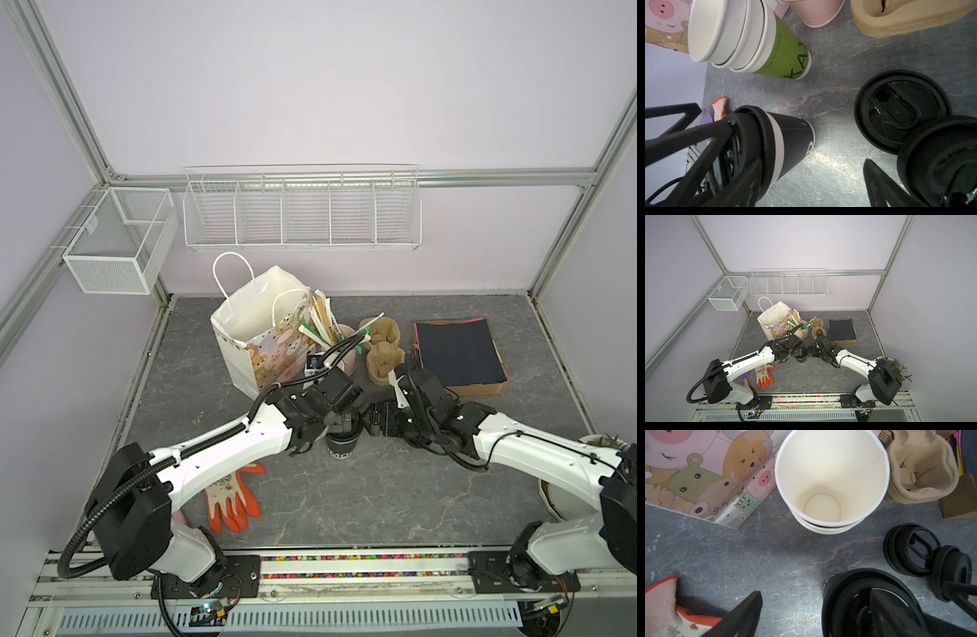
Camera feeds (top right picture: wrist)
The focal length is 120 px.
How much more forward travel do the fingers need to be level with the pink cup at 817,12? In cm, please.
about 15.4 cm
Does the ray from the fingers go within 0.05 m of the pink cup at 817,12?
nope
